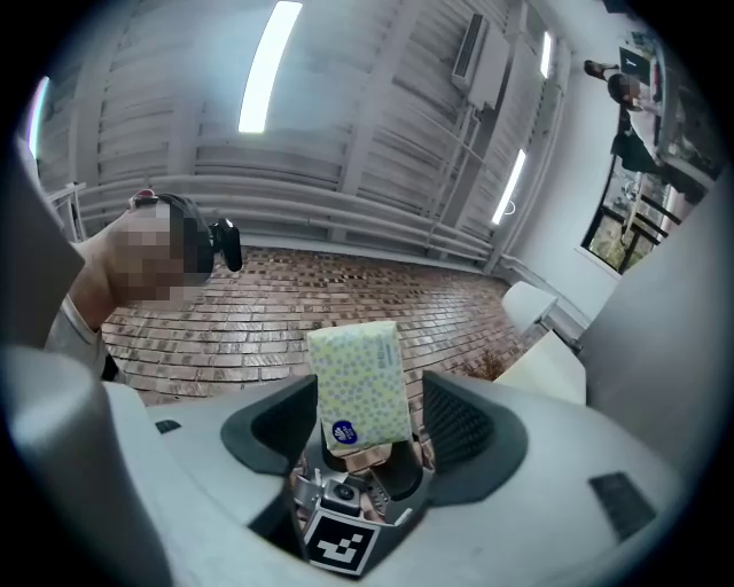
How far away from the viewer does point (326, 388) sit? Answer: Around 143 mm.
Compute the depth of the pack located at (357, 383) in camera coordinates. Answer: Somewhere near 145 mm.
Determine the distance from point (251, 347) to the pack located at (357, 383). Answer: Estimated: 675 mm.
